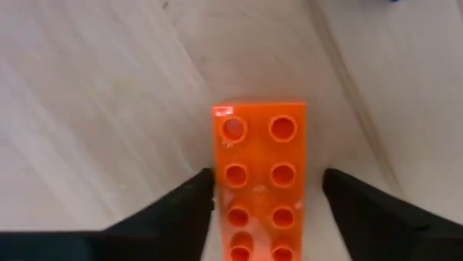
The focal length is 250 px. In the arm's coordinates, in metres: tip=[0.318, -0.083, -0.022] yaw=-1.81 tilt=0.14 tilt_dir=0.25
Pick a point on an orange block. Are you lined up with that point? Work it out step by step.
Orange block: pixel (258, 129)
Where the gripper would land: (271, 184)
Offset right in the image: about -0.004 m
Offset up in the image: about 0.030 m
Image right, in the arm's axes = (cos(yaw), sin(yaw)) = (cos(-1.81), sin(-1.81)) = (-0.237, -0.972)
Image up, in the arm's axes = (-sin(yaw), cos(yaw)) = (0.972, -0.237)
Move = offset right * image right + offset up * image up = -0.004 * (-0.237, -0.972) + 0.030 * (0.972, -0.237) = (0.030, -0.003) m
Goal = tip + move = (0.318, -0.083) + (0.030, -0.003) = (0.348, -0.086) m
Length of the move = sqrt(0.030^2 + (-0.003)^2) = 0.030 m
Lined up (within 0.02 m)? 0.030 >= 0.02, so no
